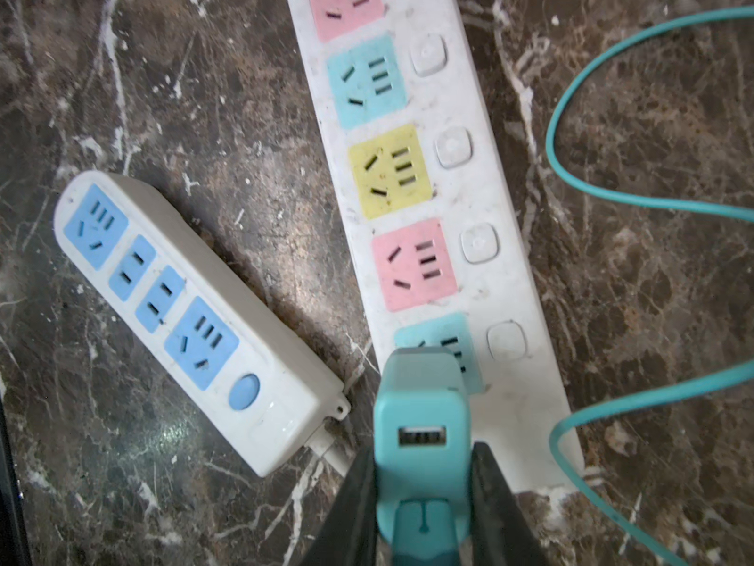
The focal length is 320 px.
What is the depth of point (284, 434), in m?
0.154
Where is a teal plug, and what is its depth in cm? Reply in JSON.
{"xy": [422, 419], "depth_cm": 8.2}
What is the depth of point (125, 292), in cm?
17.2
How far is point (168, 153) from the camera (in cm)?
20.2
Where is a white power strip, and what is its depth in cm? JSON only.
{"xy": [241, 362], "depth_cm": 16.0}
